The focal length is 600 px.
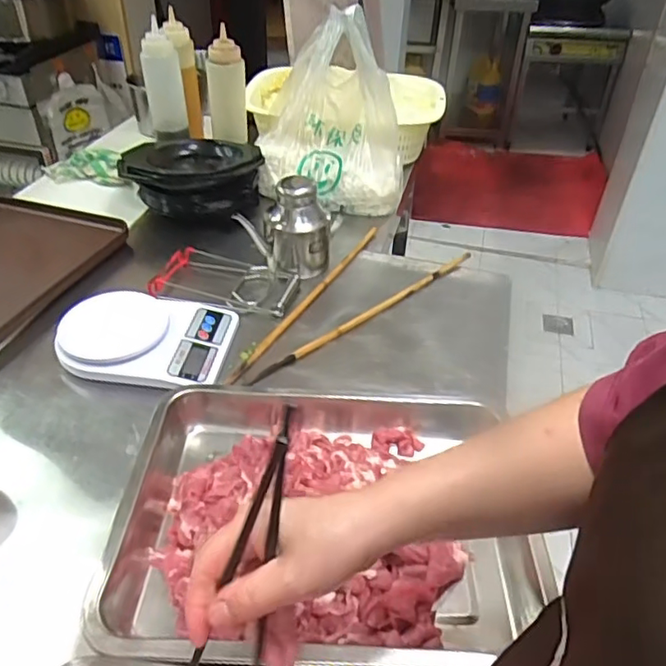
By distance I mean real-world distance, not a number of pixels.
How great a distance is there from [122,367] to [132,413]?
5.2 centimetres

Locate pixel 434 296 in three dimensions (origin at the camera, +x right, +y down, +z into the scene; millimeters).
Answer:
(139, -50, 819)

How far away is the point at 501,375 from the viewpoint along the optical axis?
2.312 feet

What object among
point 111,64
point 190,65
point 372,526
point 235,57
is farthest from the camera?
point 111,64

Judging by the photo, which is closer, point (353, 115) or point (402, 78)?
point (353, 115)

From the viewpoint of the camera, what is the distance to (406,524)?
34.8 cm

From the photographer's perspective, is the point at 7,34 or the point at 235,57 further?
the point at 7,34

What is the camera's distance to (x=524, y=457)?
363 millimetres

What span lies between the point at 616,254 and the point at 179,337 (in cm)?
175.6

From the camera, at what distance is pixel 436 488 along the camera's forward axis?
0.356 meters

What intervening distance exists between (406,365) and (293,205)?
0.851 feet

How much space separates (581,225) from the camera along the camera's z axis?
253.8cm

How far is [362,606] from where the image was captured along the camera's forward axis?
0.468m

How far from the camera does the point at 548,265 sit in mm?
2300

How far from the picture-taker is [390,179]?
0.941m

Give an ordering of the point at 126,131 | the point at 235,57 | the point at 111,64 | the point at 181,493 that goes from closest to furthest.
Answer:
1. the point at 181,493
2. the point at 235,57
3. the point at 126,131
4. the point at 111,64

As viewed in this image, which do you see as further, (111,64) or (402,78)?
(111,64)

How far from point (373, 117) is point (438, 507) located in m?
0.796

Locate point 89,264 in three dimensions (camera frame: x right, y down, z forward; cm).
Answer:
(-31.8, -8.9, 78.0)

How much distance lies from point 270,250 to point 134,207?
306 millimetres

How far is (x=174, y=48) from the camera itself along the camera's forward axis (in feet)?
3.359

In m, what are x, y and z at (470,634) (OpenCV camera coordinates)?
(0.108, 0.236, 0.478)

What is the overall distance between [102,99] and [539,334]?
1.825 metres
